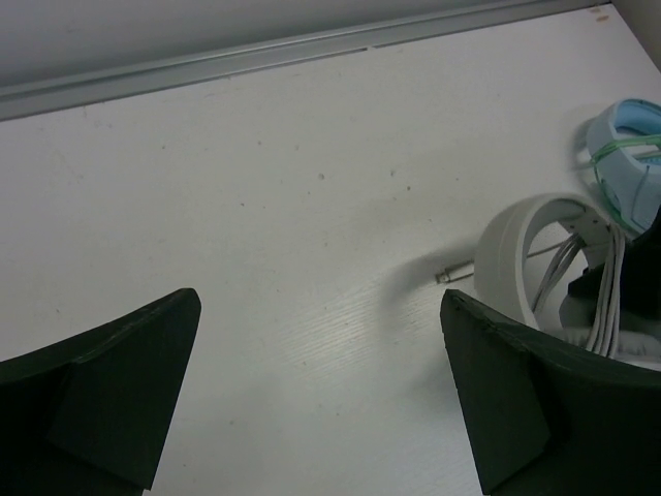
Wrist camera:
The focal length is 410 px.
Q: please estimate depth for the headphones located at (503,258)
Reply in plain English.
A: The headphones located at (503,258) has a depth from the camera of 31 cm.
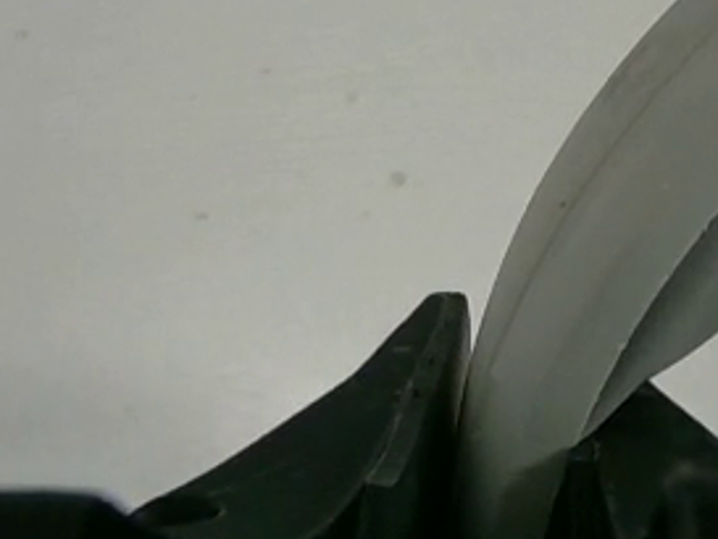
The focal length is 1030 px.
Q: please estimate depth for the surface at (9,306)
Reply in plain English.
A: The surface at (9,306) has a depth from the camera of 44 cm.
